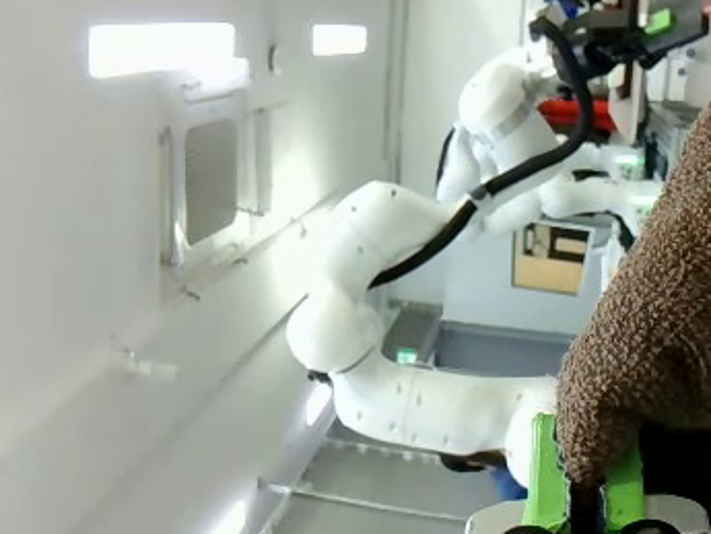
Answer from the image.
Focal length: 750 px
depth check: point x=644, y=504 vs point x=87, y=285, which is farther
point x=87, y=285
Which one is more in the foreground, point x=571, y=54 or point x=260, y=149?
point x=571, y=54
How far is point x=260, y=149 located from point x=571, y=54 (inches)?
117.4 in
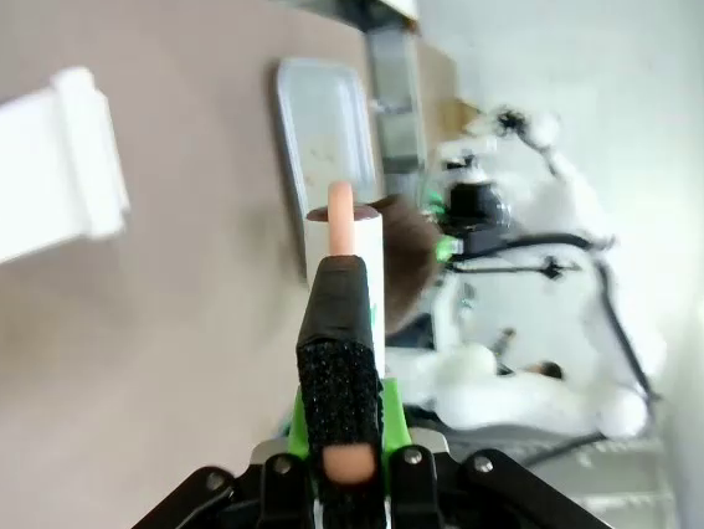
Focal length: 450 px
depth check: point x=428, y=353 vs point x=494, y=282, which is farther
point x=494, y=282
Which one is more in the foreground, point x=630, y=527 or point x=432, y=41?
point x=630, y=527
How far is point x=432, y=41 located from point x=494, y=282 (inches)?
86.0 in
